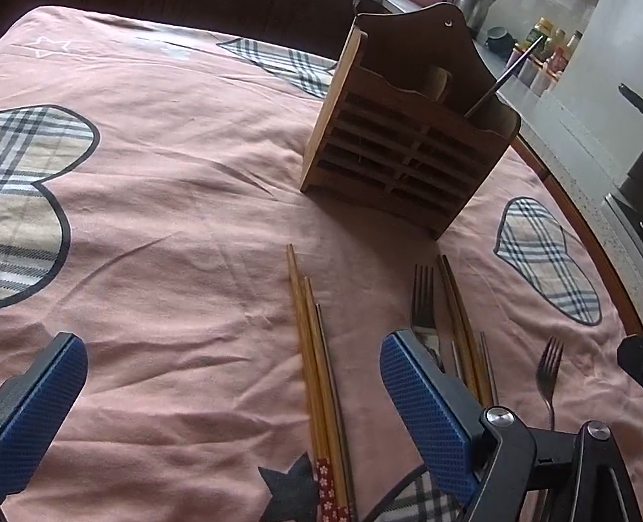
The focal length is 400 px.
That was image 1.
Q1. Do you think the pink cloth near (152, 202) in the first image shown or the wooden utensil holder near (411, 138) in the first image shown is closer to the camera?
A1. pink cloth

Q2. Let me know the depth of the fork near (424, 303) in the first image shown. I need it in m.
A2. 0.299

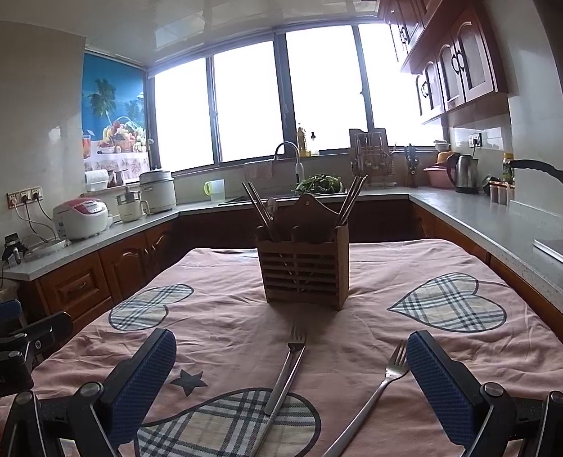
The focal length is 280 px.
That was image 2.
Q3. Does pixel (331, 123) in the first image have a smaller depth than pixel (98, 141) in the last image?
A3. yep

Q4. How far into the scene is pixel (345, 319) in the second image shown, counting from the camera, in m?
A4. 0.407

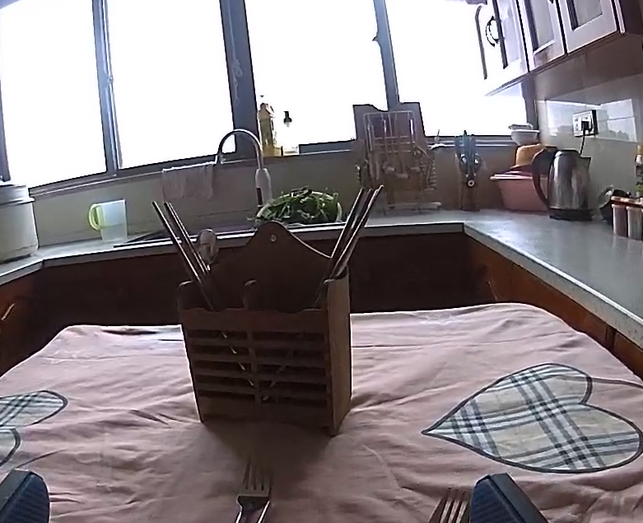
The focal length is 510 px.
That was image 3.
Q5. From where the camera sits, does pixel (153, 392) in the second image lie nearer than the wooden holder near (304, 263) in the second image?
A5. yep

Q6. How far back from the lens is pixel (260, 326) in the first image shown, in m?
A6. 0.229

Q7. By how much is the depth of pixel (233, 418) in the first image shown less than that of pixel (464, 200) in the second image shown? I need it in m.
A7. 0.878

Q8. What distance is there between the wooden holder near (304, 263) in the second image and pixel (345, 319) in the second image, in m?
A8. 0.111

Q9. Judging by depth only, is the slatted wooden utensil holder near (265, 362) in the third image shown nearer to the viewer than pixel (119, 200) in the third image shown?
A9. yep

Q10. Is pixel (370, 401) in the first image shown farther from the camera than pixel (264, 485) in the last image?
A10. nope

